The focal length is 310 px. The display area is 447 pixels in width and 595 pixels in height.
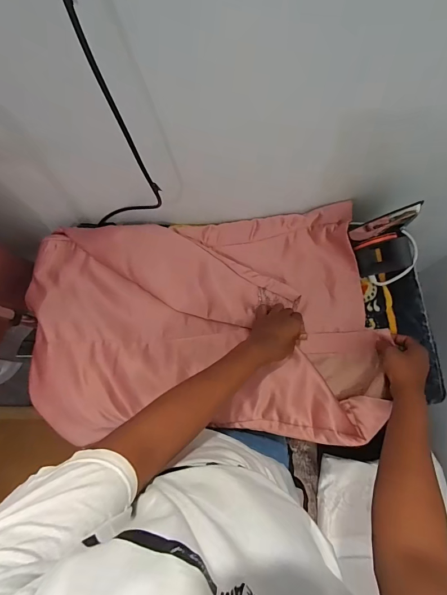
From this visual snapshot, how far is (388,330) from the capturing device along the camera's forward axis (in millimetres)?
647

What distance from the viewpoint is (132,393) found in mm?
593

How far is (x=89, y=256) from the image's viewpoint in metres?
0.67

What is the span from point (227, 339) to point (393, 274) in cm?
39.4

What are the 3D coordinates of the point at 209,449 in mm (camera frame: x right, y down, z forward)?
(-23, 238, 490)

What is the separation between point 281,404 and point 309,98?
0.53 m

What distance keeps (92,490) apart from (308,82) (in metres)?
0.59

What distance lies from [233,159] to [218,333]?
0.33 m

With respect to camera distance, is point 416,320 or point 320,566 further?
point 416,320

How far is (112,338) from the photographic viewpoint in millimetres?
612

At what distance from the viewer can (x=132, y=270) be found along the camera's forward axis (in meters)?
0.65

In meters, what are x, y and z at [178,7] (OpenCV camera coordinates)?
(-0.059, -0.379, 0.413)

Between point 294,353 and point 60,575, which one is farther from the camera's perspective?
point 294,353

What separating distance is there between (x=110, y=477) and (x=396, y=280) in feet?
2.16

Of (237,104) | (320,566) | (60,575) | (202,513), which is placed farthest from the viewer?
(237,104)

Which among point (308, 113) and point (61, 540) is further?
point (308, 113)

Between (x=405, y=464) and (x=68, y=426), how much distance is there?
56.0 centimetres

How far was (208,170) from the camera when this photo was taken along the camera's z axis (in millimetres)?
515

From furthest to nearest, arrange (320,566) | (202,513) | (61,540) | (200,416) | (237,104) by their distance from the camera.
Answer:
(237,104) → (200,416) → (202,513) → (320,566) → (61,540)

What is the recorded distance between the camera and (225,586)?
0.24 metres

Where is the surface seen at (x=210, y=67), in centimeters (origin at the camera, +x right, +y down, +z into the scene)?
(-1.9, -33.4, 45.7)

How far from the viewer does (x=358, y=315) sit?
25.92 inches

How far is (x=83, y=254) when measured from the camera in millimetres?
680
